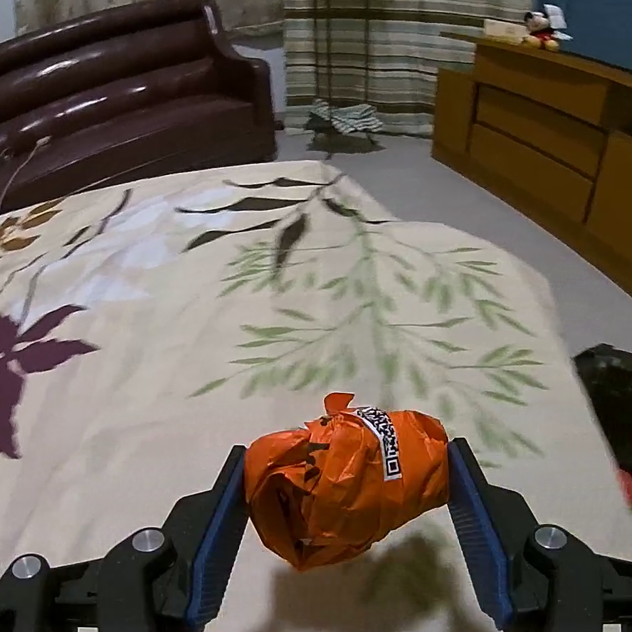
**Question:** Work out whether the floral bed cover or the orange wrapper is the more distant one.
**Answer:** The floral bed cover lies farther out.

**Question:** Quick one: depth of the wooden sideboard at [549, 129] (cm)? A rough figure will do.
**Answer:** 130 cm from the camera.

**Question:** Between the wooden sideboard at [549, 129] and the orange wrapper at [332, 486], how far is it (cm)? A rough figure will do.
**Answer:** Around 162 cm, point to point.

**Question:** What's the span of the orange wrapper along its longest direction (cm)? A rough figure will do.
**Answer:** I'd put the orange wrapper at 5 cm.

